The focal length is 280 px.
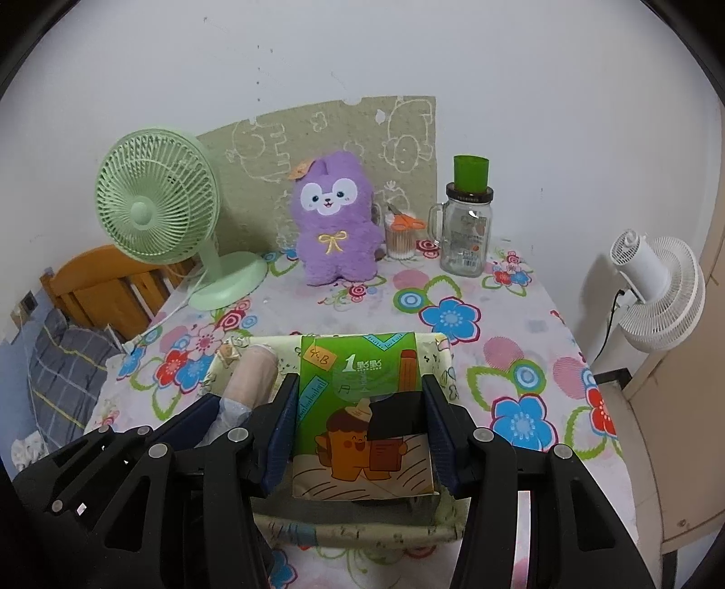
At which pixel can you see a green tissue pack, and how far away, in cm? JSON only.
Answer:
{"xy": [360, 407], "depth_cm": 10.0}

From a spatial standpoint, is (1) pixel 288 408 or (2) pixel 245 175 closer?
(1) pixel 288 408

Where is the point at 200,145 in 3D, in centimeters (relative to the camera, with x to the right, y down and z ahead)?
(-20.3, -20.9, 26.5)

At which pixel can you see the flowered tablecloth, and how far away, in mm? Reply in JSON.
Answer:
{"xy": [453, 317], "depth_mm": 362}

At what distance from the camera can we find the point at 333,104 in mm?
375

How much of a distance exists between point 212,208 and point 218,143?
0.21 metres

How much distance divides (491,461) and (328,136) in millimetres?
501

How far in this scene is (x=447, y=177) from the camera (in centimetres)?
45.1

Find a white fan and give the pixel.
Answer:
(656,289)

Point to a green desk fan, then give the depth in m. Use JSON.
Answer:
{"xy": [159, 212], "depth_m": 0.277}

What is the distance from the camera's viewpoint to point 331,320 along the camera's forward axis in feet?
1.26

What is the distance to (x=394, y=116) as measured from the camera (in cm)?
38.7

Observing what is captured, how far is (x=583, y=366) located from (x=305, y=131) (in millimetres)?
557

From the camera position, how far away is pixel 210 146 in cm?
41.4

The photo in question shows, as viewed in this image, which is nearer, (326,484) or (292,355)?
(326,484)

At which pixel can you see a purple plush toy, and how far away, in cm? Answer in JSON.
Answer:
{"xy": [334, 216], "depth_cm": 40.1}

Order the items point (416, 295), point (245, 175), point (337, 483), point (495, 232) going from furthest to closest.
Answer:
point (495, 232) → point (245, 175) → point (416, 295) → point (337, 483)

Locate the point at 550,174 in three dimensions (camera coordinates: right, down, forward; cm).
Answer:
(37.9, -27.2, 41.2)

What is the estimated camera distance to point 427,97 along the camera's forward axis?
0.36m

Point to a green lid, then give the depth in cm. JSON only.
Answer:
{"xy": [471, 174], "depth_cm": 32.9}

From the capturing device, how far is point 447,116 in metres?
0.38

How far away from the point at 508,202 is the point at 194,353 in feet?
2.03

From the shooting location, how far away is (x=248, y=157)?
436 millimetres
